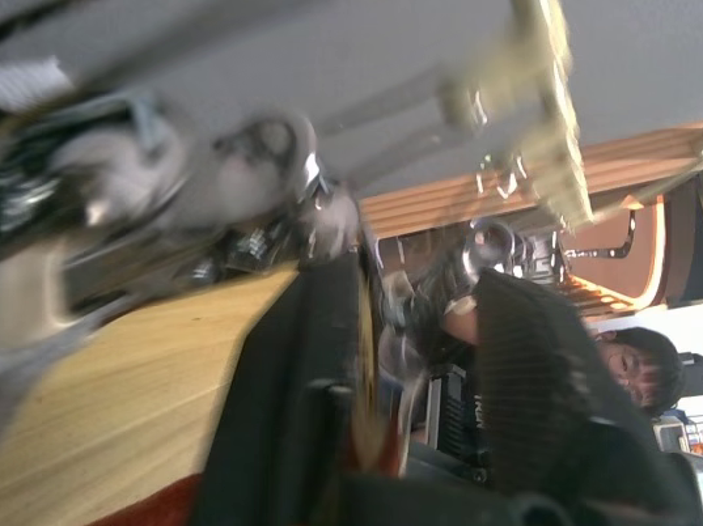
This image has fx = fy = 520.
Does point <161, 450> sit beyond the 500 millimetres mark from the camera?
no

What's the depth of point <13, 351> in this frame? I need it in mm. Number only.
139

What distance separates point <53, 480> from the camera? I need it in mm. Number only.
263

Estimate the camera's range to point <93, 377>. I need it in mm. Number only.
298

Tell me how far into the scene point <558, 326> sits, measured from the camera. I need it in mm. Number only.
77

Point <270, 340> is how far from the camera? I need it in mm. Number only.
72

